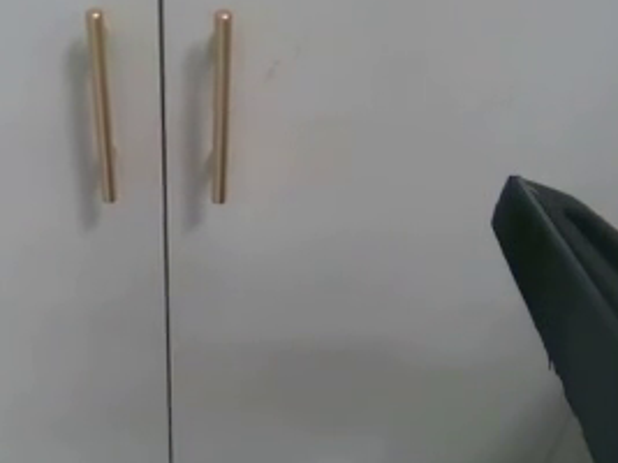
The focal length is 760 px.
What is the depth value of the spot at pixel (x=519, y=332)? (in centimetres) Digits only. 72.3
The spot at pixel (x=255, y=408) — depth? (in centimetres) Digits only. 74.9
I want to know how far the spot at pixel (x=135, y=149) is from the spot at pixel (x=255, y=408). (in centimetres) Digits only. 33.0
